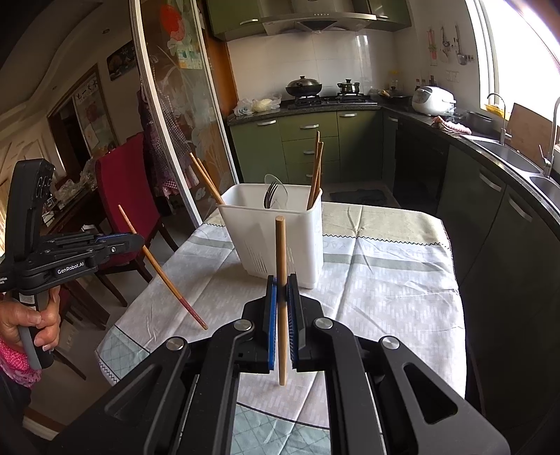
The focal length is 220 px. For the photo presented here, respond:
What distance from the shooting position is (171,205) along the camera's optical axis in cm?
209.8

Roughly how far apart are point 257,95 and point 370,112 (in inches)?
44.48

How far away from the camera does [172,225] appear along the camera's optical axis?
201.6cm

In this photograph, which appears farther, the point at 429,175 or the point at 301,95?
the point at 301,95

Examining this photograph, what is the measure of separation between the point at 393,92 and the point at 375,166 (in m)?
0.733

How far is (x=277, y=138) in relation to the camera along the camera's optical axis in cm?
164.8

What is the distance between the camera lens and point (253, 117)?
5.036 feet

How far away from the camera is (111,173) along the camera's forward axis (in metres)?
0.746

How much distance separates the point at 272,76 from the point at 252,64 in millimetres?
250

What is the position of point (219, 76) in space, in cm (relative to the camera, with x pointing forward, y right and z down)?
(152.8, -52.4, -139.2)

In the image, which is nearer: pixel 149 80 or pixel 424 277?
pixel 424 277

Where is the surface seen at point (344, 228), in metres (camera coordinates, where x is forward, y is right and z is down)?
(0.448, 0.143, -0.007)

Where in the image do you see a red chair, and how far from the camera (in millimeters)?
(123, 196), 880 millimeters

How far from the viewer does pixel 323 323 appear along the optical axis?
0.078 m

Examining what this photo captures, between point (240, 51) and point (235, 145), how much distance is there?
1060mm

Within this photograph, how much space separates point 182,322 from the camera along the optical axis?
0.328 metres

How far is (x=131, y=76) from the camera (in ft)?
5.348

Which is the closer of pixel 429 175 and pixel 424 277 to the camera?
pixel 424 277
